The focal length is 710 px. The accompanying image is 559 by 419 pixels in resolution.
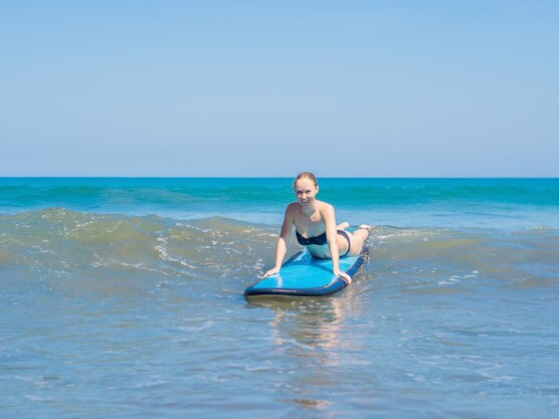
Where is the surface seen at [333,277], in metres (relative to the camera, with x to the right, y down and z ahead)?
(0.60, 0.76, 7.92)

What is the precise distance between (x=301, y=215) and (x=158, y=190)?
91.0ft

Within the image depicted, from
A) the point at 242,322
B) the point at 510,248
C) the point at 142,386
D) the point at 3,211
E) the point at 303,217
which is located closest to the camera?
the point at 142,386

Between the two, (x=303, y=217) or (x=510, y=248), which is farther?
(x=510, y=248)

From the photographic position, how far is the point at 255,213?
90.2ft

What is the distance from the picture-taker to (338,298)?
7618 mm

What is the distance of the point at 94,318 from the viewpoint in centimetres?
662

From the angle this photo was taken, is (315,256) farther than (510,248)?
No

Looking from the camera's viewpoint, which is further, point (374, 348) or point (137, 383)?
point (374, 348)

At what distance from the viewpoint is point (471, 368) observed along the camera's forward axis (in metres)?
4.86

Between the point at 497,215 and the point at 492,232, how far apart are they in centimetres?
1239

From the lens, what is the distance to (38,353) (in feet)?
17.3

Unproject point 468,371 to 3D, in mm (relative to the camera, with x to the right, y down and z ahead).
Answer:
(1258, 1081, 4782)

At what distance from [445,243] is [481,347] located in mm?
6432

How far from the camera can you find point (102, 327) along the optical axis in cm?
621

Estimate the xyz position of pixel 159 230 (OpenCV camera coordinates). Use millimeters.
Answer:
(-2218, 390, 13118)

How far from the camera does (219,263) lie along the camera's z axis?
10.6 metres

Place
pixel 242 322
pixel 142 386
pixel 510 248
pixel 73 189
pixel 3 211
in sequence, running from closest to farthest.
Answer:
pixel 142 386 → pixel 242 322 → pixel 510 248 → pixel 3 211 → pixel 73 189

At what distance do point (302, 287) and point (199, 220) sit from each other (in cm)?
856

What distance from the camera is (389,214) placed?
1079 inches

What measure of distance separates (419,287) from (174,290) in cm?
286

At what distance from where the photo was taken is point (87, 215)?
14205mm

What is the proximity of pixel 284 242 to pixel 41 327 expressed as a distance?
3.06 meters
